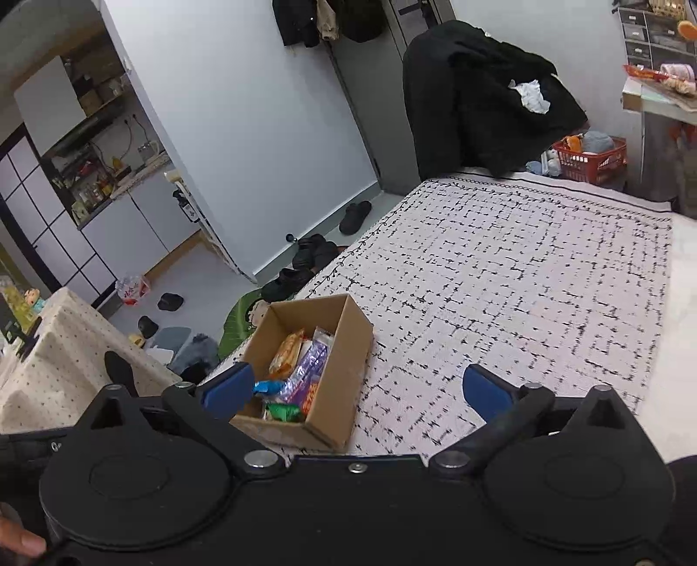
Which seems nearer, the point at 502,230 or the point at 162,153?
the point at 502,230

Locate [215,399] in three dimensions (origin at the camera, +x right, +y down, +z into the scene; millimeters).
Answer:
(-47, 37, 95)

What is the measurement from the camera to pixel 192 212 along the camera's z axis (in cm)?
155.4

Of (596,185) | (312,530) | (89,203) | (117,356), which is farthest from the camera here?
(89,203)

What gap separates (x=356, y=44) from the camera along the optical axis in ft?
4.023

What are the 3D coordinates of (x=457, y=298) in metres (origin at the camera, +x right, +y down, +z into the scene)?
(0.156, 0.017, 0.493)

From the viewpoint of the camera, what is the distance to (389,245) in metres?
0.657

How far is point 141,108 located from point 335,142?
2038mm

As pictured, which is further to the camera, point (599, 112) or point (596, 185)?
point (599, 112)

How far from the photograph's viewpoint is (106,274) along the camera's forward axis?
2.342 m

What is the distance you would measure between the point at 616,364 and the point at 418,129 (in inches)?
26.92

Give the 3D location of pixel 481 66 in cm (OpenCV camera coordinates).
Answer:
(29.4, -52.3, 59.9)

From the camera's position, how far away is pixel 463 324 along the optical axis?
0.452 m

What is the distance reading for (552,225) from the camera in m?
0.514

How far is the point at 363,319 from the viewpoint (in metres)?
0.461

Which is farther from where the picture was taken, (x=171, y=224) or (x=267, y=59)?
(x=171, y=224)

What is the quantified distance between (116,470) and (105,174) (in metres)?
3.054

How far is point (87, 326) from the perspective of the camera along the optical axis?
628mm

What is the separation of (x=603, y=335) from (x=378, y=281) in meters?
0.391

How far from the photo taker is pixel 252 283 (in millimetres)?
1651

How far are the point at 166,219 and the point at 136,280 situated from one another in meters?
0.536

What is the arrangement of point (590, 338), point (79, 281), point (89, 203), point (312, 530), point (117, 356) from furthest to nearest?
point (79, 281) > point (89, 203) > point (117, 356) > point (590, 338) > point (312, 530)

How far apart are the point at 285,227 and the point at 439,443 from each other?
1436mm
